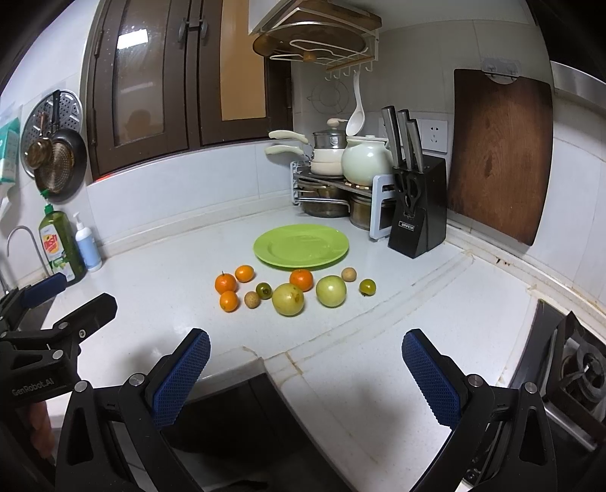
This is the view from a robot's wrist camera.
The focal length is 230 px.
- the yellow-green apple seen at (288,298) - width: 0.049 meters
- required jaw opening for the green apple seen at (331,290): 0.048 meters
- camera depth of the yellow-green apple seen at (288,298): 0.339 meters
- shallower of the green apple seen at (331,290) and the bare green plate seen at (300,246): The green apple
